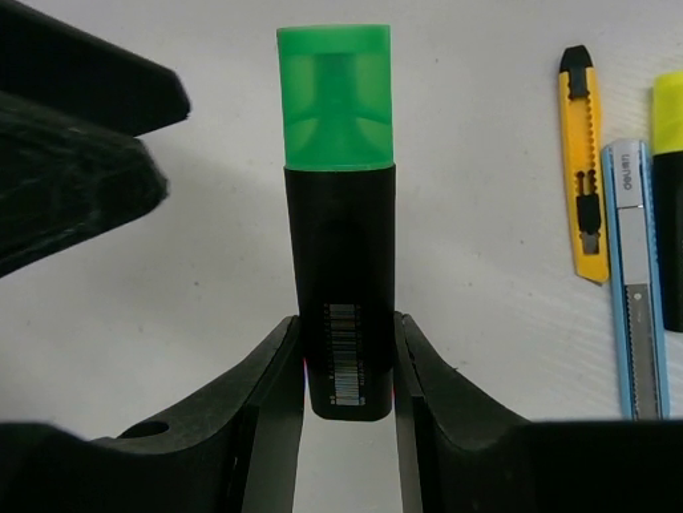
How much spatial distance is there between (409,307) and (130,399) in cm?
20.6

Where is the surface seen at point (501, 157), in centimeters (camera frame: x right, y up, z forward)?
(7.5, 4.6, 24.3)

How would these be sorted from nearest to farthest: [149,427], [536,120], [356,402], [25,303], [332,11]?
[149,427] → [356,402] → [536,120] → [332,11] → [25,303]

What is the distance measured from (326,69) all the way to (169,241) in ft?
0.813

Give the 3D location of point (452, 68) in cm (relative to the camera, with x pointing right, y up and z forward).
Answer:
(5.4, 9.2, 25.3)

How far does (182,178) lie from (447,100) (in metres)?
0.171

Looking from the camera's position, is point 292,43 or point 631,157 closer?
point 292,43

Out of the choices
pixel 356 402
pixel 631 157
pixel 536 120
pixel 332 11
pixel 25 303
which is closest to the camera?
pixel 356 402

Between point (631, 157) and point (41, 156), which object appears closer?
point (41, 156)

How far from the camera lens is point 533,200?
236mm

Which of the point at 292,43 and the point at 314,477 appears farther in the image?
the point at 314,477

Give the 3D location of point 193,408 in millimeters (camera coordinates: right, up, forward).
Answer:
(-24, -24, 85)

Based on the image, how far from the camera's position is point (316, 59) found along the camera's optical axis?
0.372 ft

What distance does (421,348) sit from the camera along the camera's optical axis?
114mm

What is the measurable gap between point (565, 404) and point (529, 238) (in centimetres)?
7.7

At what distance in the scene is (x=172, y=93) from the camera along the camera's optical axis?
152 millimetres

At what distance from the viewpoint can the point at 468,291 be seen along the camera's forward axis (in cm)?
25.0

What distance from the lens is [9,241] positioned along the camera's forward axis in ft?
0.320

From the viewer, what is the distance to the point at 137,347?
0.349 metres

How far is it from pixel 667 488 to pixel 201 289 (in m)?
0.313

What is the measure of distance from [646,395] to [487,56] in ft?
0.549

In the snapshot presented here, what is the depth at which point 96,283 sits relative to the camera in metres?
0.366

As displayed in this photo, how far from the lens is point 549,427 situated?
33mm
